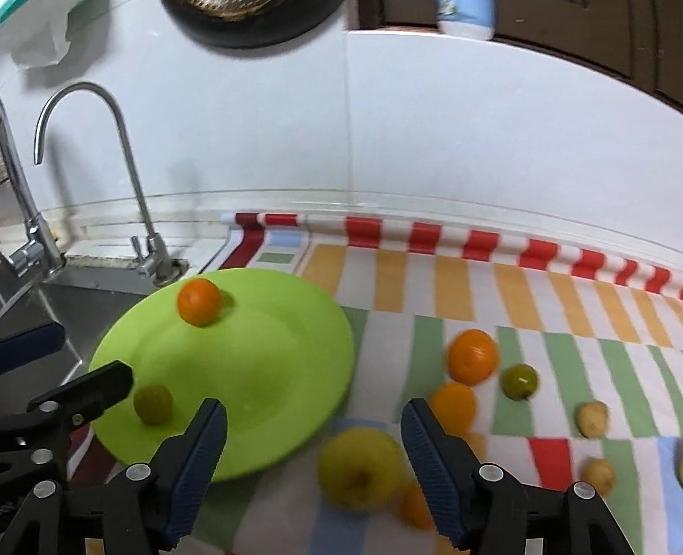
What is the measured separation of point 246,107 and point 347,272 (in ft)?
0.734

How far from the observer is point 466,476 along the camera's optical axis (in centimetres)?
6.8

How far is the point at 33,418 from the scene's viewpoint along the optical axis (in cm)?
7.2

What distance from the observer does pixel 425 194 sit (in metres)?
0.379

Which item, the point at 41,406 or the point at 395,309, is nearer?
the point at 41,406

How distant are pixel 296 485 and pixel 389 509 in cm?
5.8

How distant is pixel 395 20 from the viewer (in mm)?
324

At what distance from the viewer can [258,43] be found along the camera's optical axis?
0.972ft

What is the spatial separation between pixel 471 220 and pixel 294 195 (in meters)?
0.211

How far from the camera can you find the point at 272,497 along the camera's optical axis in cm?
17.2

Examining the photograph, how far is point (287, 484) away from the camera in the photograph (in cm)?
17.9

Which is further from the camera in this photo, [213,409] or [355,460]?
[355,460]

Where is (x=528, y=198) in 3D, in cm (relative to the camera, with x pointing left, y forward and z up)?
(-21.6, 35.0, 9.5)

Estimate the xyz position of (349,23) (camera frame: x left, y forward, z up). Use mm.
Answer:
(-15, 292, 269)

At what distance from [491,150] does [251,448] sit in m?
0.357

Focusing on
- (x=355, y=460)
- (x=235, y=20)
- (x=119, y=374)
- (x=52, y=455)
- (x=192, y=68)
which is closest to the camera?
(x=52, y=455)

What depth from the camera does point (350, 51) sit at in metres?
0.301
